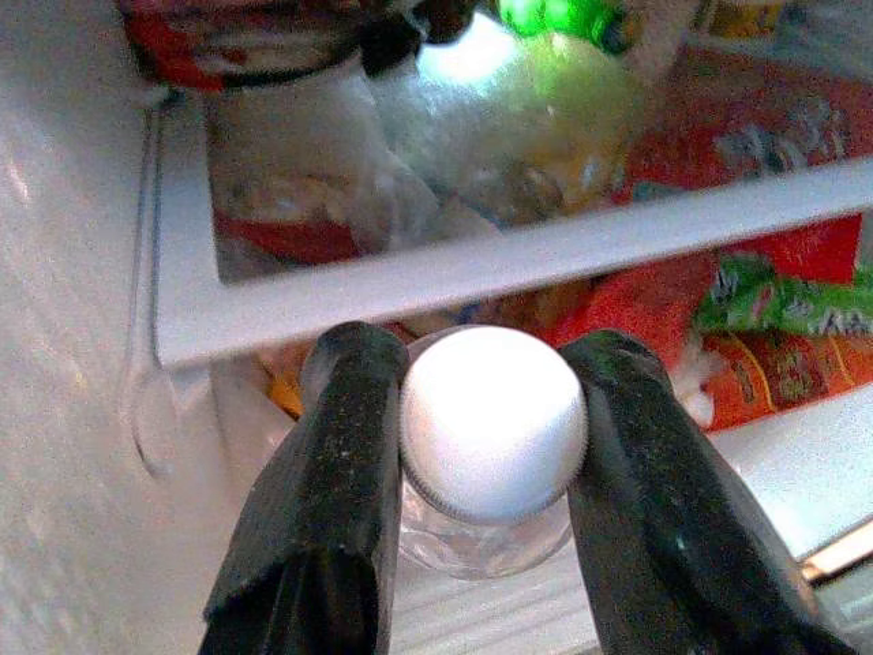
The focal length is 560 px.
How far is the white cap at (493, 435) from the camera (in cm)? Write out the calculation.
True size ≈ 2.9 cm
Edges: (493, 328), (493, 523)
Size in pixels = 523 − 328 = 195 px
Depth = focal length × true size / size in pixels = 560 × 2.9 / 195 = 8.3 cm
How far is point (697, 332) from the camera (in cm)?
42.2
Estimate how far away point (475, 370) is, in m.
0.09
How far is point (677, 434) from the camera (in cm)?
6.9
